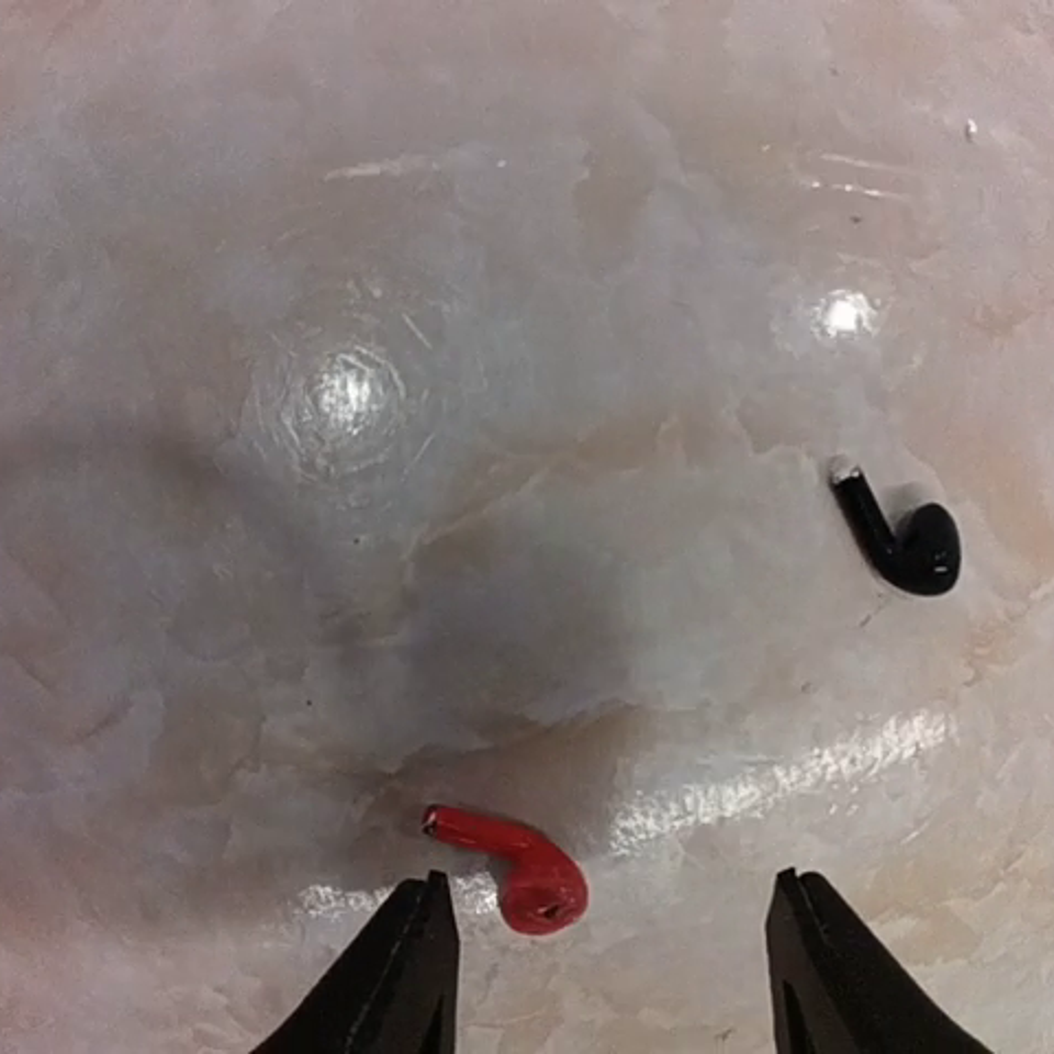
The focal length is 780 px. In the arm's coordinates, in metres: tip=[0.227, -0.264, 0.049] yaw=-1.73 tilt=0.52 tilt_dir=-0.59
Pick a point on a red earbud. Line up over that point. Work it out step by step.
Red earbud: at (543, 894)
Spot straight below the gripper: (556, 809)
Error right in the picture ≈ -0.003 m
Error up in the picture ≈ -0.017 m
Picture right, in the arm's axes = (cos(yaw), sin(yaw)) = (cos(-1.73), sin(-1.73)) = (-0.159, -0.987)
Picture up, in the arm's axes = (-sin(yaw), cos(yaw)) = (0.987, -0.159)
Move = error right · picture right + error up · picture up = -0.003 · (-0.159, -0.987) + (-0.017) · (0.987, -0.159) = (-0.016, 0.006) m
Goal = tip + move = (0.227, -0.264) + (-0.016, 0.006) = (0.211, -0.258) m
Distance to move = √((-0.016)² + 0.006²) = 0.017 m
Already lined up (within 0.02 m)? 0.017 < 0.02, so yes
